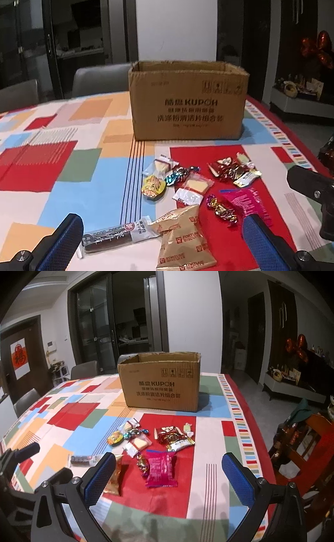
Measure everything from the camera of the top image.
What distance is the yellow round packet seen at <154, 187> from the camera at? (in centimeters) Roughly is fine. Depth: 28 cm.
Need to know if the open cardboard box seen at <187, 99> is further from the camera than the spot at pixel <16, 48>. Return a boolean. False
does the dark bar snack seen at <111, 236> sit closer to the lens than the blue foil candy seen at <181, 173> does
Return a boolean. True
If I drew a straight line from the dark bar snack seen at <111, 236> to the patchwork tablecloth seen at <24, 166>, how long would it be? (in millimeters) Around 302 mm.
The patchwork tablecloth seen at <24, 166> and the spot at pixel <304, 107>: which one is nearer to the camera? The patchwork tablecloth seen at <24, 166> is nearer the lens.
